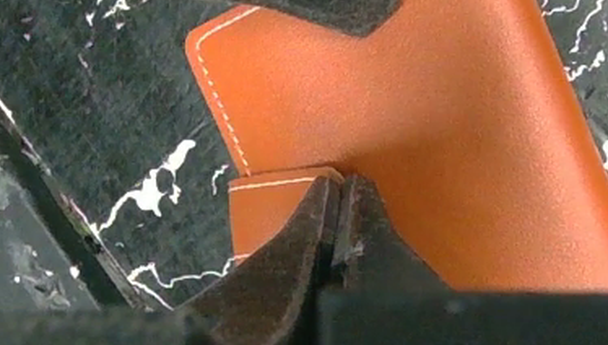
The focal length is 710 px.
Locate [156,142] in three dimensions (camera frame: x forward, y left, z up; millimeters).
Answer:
(196, 39, 9)

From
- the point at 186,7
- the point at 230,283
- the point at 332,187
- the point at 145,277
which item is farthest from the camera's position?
the point at 145,277

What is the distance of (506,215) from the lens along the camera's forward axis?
0.145m

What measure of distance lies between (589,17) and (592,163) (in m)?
0.032

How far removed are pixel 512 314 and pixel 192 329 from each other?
0.018 metres

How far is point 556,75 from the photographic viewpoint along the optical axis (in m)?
0.139

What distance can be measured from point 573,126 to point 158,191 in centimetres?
11.3

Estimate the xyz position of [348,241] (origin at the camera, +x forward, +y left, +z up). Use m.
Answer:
(0.104, -0.007, -0.010)

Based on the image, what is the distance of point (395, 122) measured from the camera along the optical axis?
151 mm

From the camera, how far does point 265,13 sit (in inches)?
6.26

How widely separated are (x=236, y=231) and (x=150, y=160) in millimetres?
41

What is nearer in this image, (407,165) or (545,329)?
(545,329)

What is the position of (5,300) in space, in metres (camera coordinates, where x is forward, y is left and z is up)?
(0.235, 0.092, -0.039)

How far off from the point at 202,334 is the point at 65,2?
176 millimetres

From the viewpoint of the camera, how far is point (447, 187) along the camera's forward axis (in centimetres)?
14.9

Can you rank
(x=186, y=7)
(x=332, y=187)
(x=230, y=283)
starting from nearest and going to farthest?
(x=230, y=283) < (x=332, y=187) < (x=186, y=7)

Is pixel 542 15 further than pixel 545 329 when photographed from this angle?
Yes

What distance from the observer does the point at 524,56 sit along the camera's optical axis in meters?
0.138

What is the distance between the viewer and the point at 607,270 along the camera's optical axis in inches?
5.48

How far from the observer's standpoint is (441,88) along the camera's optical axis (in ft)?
0.477

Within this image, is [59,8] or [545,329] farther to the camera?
[59,8]

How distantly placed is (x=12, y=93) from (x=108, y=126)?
3.4 cm

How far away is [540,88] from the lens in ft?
0.453
